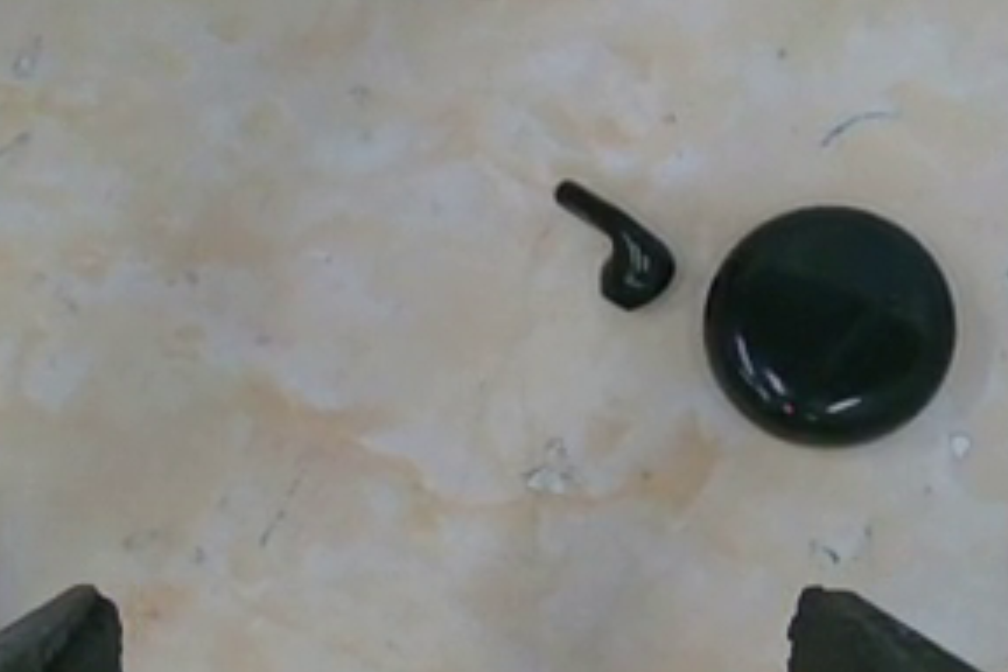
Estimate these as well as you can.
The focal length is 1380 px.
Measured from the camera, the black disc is 10 inches away.
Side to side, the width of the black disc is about 2 inches.
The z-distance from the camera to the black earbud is 11 inches.
